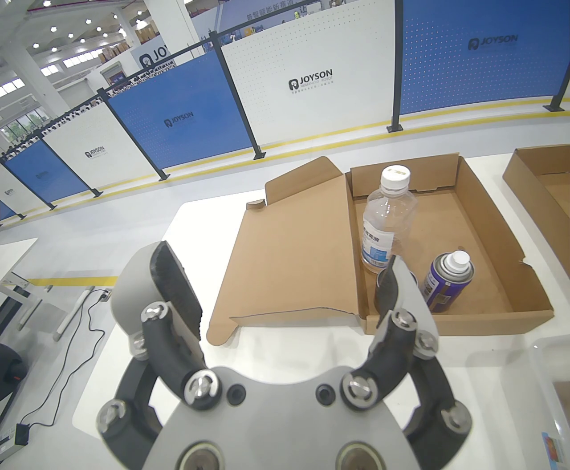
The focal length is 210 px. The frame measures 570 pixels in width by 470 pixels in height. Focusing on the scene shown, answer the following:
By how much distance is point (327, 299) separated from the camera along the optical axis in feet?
1.001

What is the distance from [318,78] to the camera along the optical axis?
1.876 meters

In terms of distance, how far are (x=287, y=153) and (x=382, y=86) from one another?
105.3 centimetres

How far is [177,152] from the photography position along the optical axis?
8.692ft

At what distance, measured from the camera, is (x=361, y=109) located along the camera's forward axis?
2038 millimetres

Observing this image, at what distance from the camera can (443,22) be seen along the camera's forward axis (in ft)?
4.666

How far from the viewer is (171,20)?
7.228 ft

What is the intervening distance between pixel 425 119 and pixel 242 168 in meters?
1.920

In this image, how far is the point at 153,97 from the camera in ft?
7.071

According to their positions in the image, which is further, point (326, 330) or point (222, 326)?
point (222, 326)

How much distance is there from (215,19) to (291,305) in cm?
323.0

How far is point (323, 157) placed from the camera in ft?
1.454

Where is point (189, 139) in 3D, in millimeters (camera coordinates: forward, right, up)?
(2496, -1077, 1239)

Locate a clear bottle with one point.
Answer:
[387,222]

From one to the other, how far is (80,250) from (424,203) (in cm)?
314.6

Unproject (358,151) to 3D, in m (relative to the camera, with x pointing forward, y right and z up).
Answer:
(1.990, 0.737, 0.867)

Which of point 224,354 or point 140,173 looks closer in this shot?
point 224,354

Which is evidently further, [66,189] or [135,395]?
[66,189]
